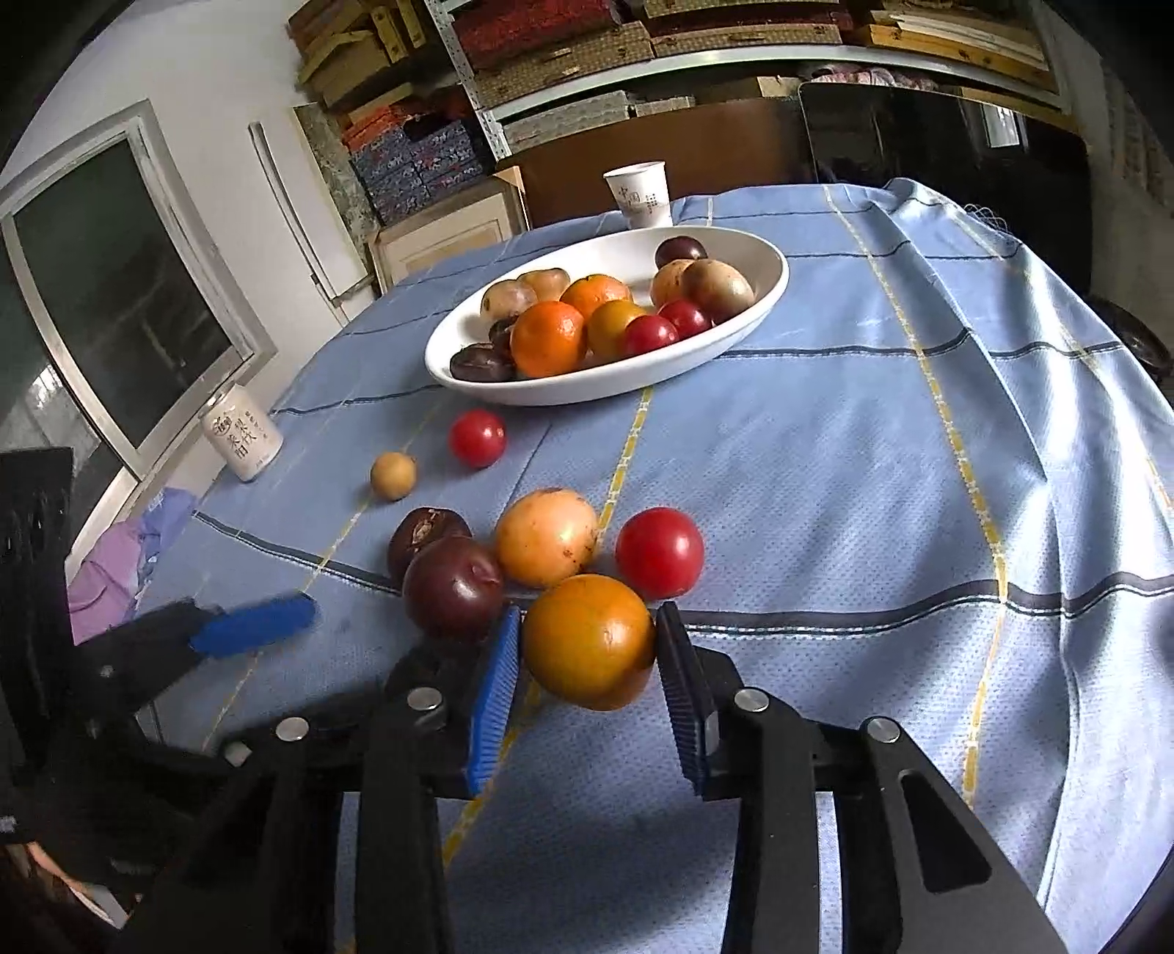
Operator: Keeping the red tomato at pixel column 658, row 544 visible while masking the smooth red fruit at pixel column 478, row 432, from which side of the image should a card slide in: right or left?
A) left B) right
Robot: A)
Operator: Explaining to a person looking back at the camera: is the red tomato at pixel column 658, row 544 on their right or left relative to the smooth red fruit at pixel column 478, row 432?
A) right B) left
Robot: B)
